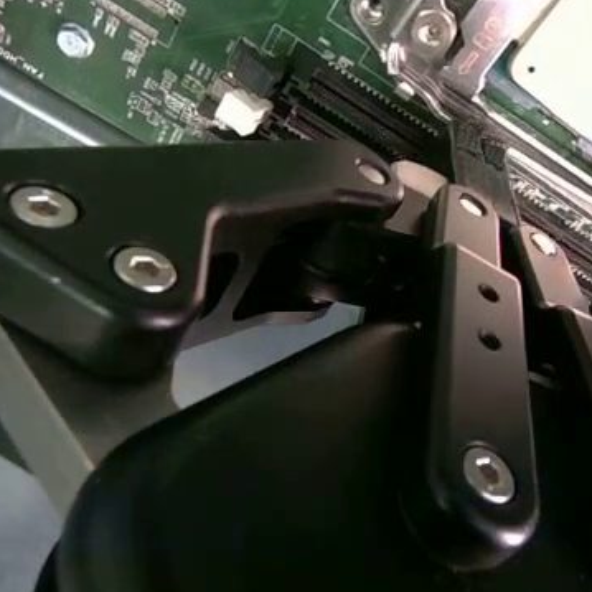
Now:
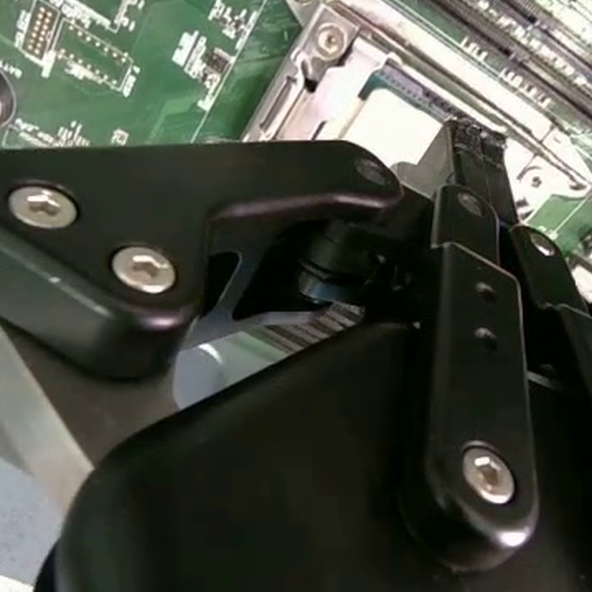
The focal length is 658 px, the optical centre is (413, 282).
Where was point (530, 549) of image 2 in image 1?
on the gripper
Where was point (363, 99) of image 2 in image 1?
out of view
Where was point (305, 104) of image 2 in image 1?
out of view
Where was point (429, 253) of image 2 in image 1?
on the gripper
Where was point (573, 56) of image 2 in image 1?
out of view
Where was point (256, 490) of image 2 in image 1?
on the gripper
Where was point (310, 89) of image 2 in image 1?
out of view
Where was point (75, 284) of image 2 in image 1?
on the gripper
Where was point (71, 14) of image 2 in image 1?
out of view
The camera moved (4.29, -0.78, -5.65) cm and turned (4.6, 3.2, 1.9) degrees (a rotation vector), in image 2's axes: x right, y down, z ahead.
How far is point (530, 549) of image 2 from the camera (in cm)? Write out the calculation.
Same point in image 1: it moves with the camera, so can't triangulate
Depth by eye ≈ 7.2 cm
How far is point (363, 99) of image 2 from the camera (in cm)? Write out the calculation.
Same point in image 1: out of view, so can't triangulate
Depth by eye ≈ 18.0 cm
